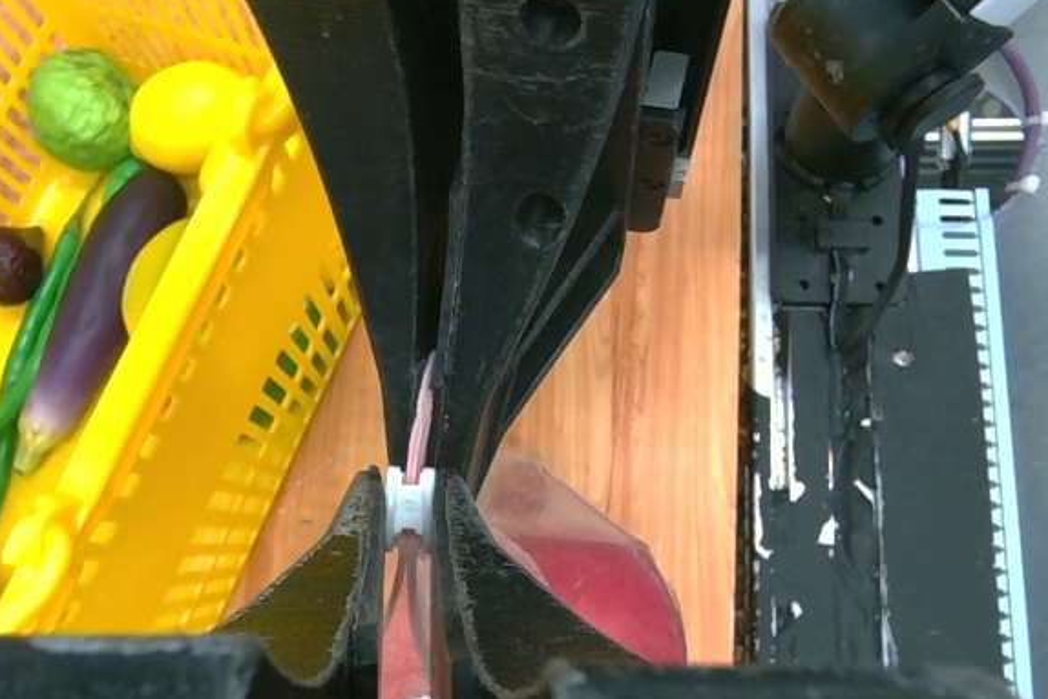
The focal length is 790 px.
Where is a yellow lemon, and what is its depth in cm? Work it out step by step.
Pixel: (187, 114)
Opposite edges: (157, 164), (207, 63)
Size in pixels = √((207 − 157)² + (164 − 63)²) = 113 px
True size ≈ 6.9 cm
Depth = focal length × true size / size in pixels = 790 × 6.9 / 113 = 48.2 cm
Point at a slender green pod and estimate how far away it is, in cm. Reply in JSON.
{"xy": [20, 391], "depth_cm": 48.3}
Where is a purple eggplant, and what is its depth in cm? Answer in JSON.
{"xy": [88, 316], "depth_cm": 47.1}
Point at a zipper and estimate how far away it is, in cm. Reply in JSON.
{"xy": [420, 429], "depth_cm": 15.1}
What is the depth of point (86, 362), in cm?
47.2
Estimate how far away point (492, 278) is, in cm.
12.9
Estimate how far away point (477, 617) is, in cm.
8.3
